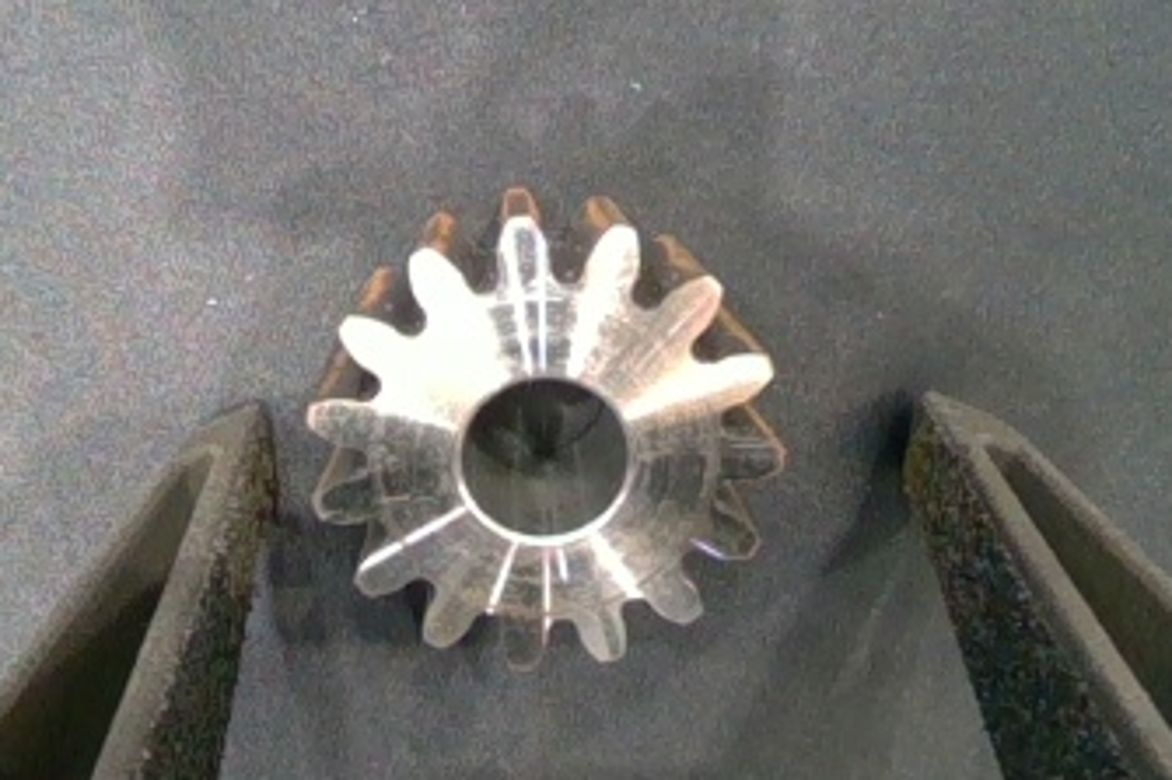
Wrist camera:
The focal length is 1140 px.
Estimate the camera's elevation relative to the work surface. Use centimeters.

11.6

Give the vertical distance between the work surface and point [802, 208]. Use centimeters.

0.0

